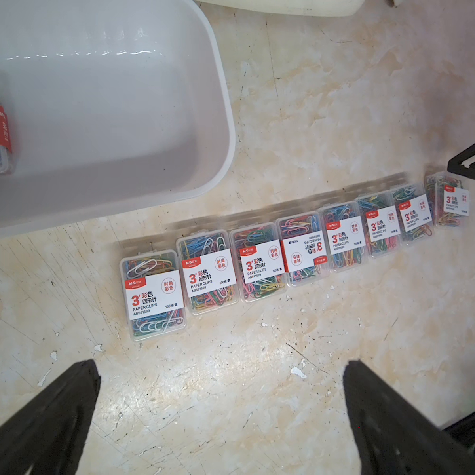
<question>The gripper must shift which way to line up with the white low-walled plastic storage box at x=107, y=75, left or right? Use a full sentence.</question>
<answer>The lateral correction needed for the white low-walled plastic storage box at x=107, y=75 is to the left.</answer>
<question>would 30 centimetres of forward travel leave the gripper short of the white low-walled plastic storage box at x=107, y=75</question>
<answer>No.</answer>
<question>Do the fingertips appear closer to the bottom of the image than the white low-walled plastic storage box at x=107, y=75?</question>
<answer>Yes.</answer>
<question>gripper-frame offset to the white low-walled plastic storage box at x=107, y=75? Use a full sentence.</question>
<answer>The hand-frame displacement from the fingertips to the white low-walled plastic storage box at x=107, y=75 is 10.0 centimetres to the left, 9.7 centimetres up and 22.1 centimetres forward.</answer>
